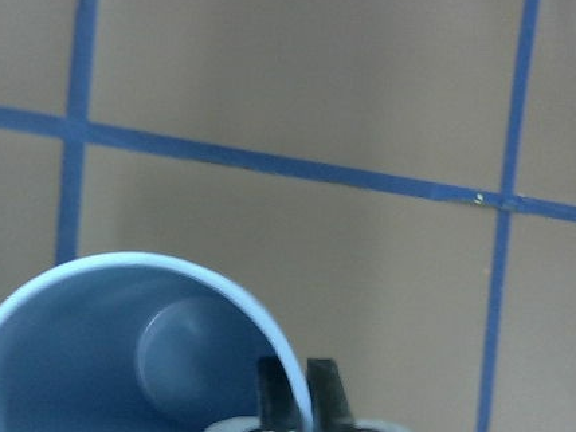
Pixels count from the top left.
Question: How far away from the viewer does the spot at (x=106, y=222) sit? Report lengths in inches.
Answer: About 11.2 inches

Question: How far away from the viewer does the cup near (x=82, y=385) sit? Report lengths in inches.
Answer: About 8.0 inches

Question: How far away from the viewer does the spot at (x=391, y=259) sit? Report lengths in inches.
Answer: About 13.8 inches

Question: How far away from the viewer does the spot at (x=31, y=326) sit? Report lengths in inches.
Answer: About 6.8 inches

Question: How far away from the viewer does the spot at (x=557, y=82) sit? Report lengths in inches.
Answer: About 15.5 inches

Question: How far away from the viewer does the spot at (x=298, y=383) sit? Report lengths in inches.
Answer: About 6.0 inches

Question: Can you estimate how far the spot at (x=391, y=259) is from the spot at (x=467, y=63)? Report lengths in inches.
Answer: About 4.7 inches

